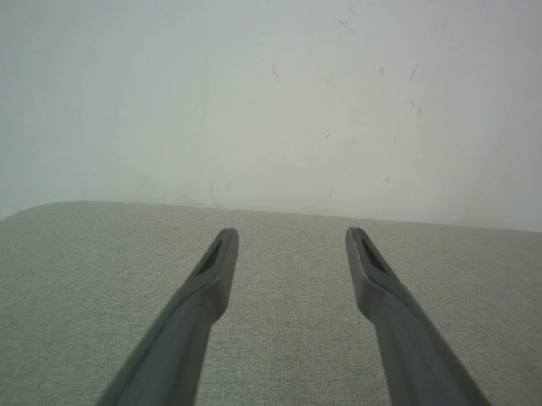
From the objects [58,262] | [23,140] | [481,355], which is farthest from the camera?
[23,140]

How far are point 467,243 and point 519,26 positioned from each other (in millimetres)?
433

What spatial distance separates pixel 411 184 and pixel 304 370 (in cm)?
51.8

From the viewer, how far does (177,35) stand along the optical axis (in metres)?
0.492

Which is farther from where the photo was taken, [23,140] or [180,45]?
[23,140]

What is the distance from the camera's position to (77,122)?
571 mm

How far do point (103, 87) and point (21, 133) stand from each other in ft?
0.682

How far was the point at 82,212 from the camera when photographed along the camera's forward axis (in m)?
0.456

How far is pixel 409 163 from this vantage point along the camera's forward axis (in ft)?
1.914

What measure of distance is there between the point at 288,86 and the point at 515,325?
491 mm

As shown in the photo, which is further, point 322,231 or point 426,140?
point 426,140

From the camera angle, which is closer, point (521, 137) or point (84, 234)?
point (84, 234)

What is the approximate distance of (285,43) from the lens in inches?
19.26

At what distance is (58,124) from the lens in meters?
0.575

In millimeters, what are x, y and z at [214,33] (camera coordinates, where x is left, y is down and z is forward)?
(99, -299, 488)

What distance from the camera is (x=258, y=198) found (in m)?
0.636

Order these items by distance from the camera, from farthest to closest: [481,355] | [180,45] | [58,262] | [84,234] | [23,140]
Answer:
1. [23,140]
2. [180,45]
3. [84,234]
4. [58,262]
5. [481,355]

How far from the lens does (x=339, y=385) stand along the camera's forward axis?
8.24 inches

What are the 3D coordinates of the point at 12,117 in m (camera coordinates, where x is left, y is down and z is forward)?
(0.507, -0.169, 0.571)

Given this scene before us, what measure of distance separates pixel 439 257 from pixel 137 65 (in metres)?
0.595

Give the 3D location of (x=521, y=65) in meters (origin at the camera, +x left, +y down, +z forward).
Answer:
(-0.497, -0.274, 0.478)

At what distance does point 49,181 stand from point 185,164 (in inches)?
11.80

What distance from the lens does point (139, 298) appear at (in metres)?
0.282
